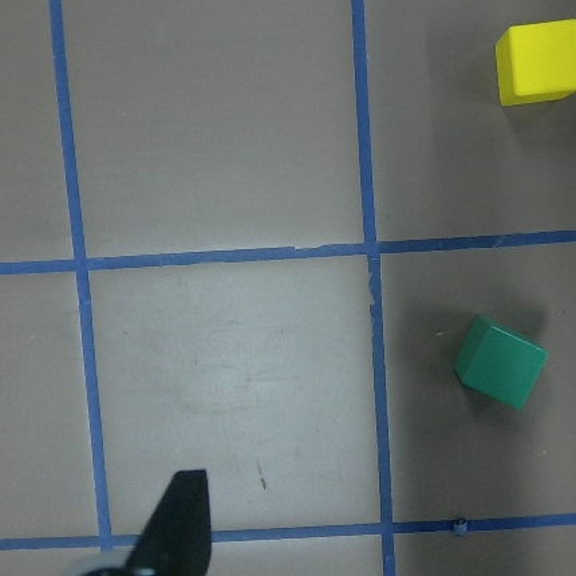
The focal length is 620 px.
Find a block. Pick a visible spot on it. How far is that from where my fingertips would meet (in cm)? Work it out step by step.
Where the fingertips would meet: pixel (393, 479), depth ≈ 16.0 cm
Block: pixel (539, 59), depth ≈ 44.1 cm
Ahead = object depth - fingertip depth = 44.1 - 16.0 = 28.1 cm
Right of the fingertips ≈ 12.5 cm
Down from the fingertips ≈ -19.8 cm
Distance = √(ahead² + right² + down²) = √(28.1² + 12.5² + (-19.8)²) = 36.6 cm
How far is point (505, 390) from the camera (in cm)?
46.1
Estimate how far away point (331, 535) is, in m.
0.528
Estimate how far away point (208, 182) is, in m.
0.503
